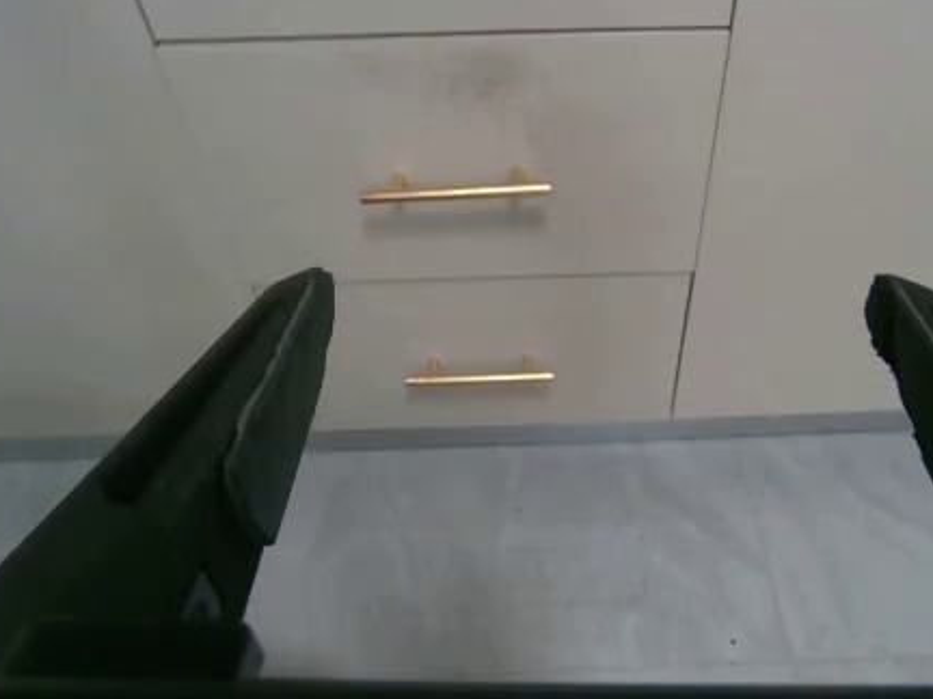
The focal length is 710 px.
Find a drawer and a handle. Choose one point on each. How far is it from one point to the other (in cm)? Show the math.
Drawer: at (320, 115), depth ≈ 54.5 cm
Handle: at (525, 188), depth ≈ 58.5 cm
Gap in the image plane ≈ 16.5 cm
Depth gap = 58.5 − 54.5 = 4.0 cm
Distance = √(gap in the image plane² + depth gap²) = √(16.5² + 4.0²) = 17.0 cm
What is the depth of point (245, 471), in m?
0.088
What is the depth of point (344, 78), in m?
0.525
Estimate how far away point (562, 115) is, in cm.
55.8
